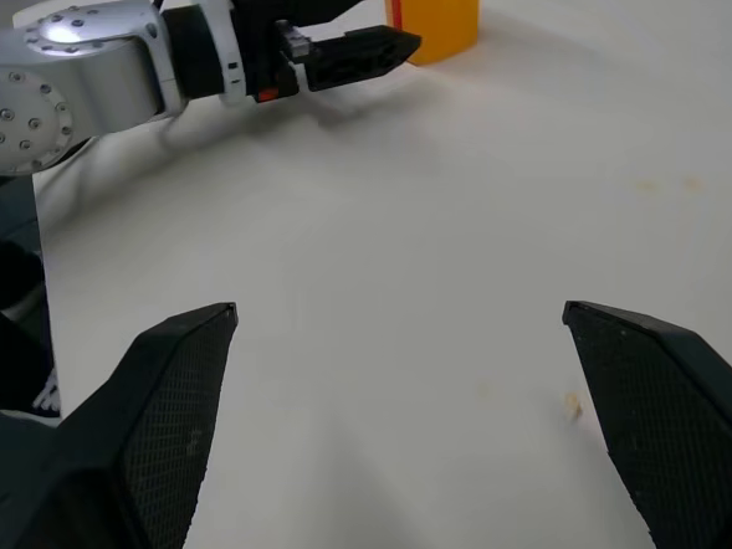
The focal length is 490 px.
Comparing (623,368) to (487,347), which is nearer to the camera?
(623,368)

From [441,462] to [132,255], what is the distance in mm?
191

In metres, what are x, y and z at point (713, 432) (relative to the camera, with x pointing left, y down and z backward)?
(-0.044, 0.020, -0.063)

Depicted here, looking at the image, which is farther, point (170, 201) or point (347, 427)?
point (170, 201)

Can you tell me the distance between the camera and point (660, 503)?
7.4 centimetres

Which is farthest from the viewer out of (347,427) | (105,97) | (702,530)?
(105,97)

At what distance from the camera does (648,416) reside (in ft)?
0.253

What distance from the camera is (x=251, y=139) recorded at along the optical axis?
307mm

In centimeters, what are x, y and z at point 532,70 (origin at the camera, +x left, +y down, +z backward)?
(-10.7, -13.2, -31.6)

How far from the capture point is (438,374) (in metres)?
0.187

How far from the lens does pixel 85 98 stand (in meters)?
0.250

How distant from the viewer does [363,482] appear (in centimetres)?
16.2

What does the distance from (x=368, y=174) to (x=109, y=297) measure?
0.148m

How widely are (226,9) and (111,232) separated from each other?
138mm

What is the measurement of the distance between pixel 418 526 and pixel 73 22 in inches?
11.19

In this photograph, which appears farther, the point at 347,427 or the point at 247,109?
the point at 247,109

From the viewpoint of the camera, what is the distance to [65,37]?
0.242 metres

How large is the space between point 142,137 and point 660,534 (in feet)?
1.144

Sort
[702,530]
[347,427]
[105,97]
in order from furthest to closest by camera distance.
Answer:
[105,97]
[347,427]
[702,530]

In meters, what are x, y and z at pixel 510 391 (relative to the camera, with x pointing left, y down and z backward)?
(-0.052, 0.042, -0.178)

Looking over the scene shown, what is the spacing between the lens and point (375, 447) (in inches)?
6.69

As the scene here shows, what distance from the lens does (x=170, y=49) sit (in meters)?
0.264

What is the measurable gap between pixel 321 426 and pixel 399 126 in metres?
0.190
